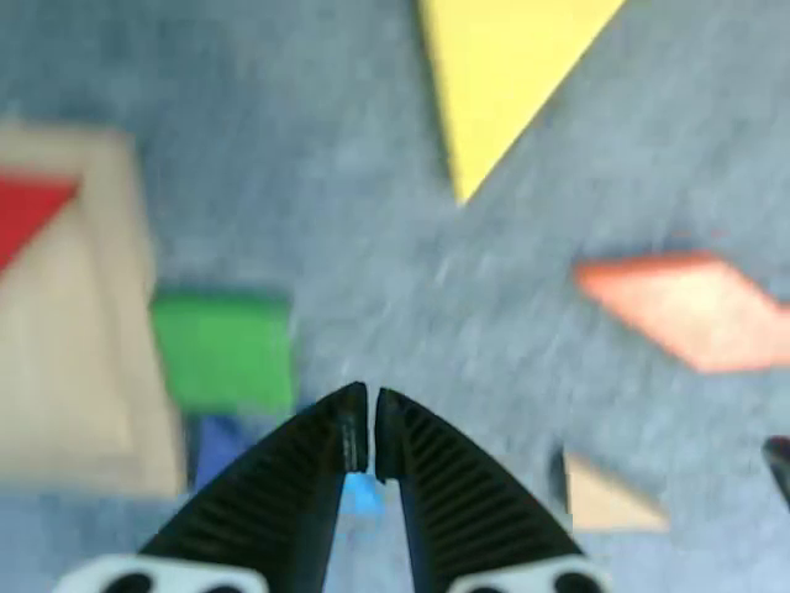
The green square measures 36 mm across.
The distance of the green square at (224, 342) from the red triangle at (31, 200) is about 57 mm.
